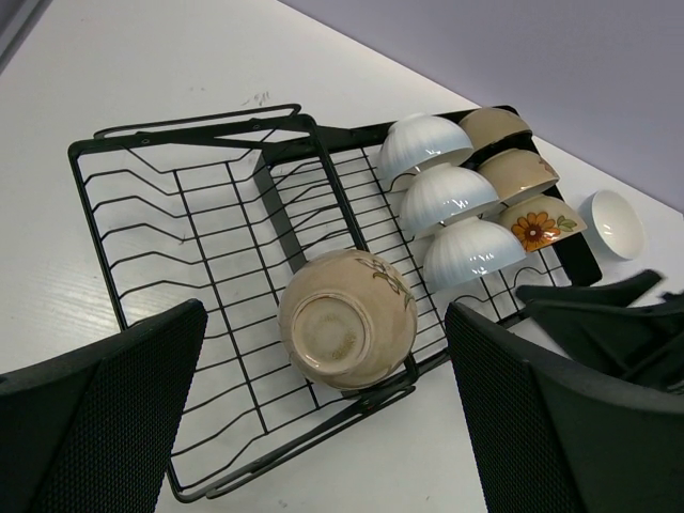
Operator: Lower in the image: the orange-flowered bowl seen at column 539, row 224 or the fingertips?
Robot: the fingertips
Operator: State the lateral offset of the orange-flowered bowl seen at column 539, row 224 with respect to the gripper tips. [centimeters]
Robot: 24.3 cm right
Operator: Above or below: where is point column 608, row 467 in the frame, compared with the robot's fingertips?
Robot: below
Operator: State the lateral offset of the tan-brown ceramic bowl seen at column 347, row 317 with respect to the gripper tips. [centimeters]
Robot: 1.0 cm right
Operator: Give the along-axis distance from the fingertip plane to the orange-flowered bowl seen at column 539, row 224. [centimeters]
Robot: 27.6 cm
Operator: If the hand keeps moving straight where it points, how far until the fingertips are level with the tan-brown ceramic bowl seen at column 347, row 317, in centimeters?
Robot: 7.8 cm
